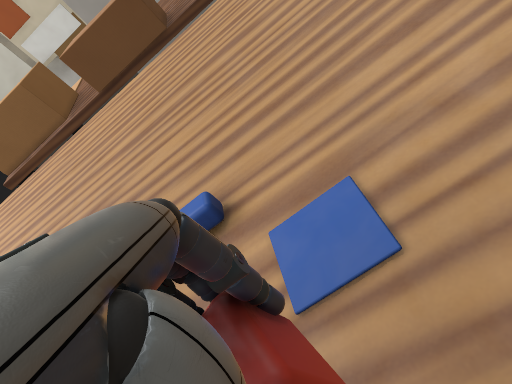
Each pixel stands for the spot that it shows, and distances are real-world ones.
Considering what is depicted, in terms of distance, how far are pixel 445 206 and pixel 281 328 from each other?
0.176 metres

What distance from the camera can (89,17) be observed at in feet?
9.533

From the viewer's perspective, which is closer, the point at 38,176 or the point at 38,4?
the point at 38,176

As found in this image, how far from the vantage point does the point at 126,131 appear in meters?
0.942

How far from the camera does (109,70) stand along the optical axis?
1.739 metres

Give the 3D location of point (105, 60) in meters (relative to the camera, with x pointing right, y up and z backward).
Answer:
(-0.698, 0.610, -1.710)

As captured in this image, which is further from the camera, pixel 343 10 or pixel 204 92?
pixel 204 92

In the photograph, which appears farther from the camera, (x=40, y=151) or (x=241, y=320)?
(x=40, y=151)

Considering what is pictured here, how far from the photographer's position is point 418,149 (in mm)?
325

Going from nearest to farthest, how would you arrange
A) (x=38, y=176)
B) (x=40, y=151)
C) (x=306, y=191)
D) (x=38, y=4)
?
(x=306, y=191) → (x=38, y=176) → (x=40, y=151) → (x=38, y=4)

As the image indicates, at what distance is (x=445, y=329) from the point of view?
0.751 feet

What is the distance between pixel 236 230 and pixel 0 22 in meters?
5.451

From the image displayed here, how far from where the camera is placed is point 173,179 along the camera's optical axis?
0.600 metres

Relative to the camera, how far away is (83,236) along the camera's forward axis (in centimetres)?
8.7

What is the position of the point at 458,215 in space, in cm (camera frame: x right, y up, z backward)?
(14.7, -1.7, -26.7)

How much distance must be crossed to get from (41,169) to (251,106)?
1.094 meters

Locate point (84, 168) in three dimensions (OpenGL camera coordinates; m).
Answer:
(-0.458, 0.063, -0.984)

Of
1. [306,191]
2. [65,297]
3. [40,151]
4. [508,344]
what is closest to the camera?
[65,297]

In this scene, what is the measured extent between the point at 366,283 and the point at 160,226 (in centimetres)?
21.3

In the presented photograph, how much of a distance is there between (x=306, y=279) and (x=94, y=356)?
0.261 meters

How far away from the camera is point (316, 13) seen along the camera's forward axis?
0.636 metres

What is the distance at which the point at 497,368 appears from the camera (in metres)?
0.202
